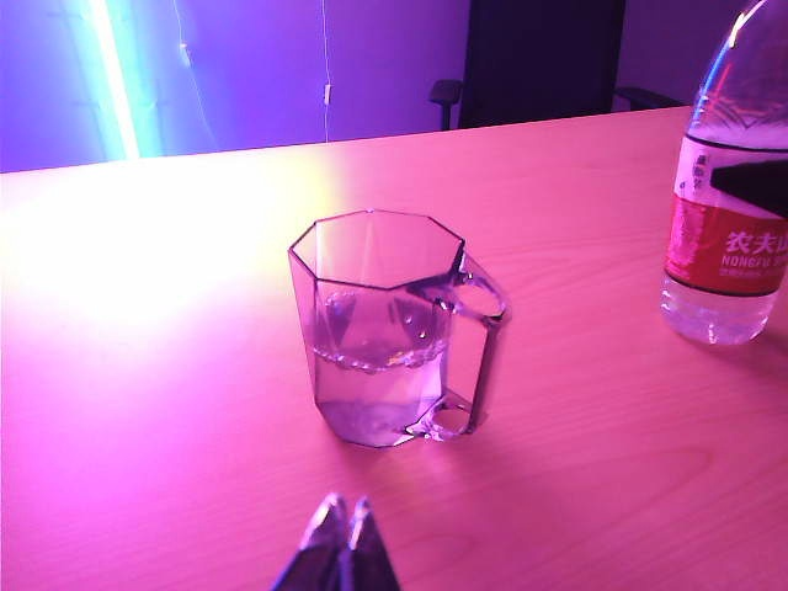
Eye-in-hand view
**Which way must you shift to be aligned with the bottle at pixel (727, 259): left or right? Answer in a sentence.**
The bottle at pixel (727, 259) is positioned to the gripper's right.

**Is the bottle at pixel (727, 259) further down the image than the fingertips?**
No.

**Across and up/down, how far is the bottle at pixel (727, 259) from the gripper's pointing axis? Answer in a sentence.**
The sideways and vertical offset from the gripper's axis to the bottle at pixel (727, 259) is 197 millimeters right and 62 millimeters down.

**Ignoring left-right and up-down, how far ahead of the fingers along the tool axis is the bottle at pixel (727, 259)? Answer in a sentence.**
The axial distance from the jaws to the bottle at pixel (727, 259) is 239 millimeters.

